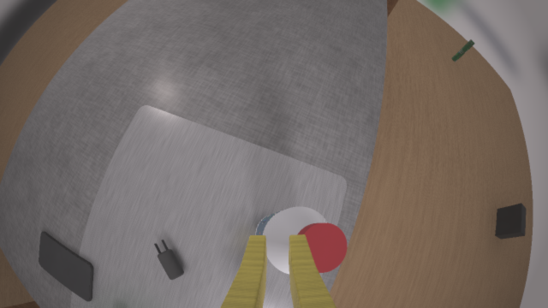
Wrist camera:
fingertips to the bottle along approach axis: 1.0 cm.
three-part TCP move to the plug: 13.7 cm left, 12.4 cm down, 9.0 cm forward.
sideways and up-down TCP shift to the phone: 34.1 cm left, 15.6 cm down.
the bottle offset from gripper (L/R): 2.3 cm right.
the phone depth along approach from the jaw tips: 4.9 cm.
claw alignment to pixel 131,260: 21.3 cm left, 14.2 cm down.
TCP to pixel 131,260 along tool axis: 9.3 cm.
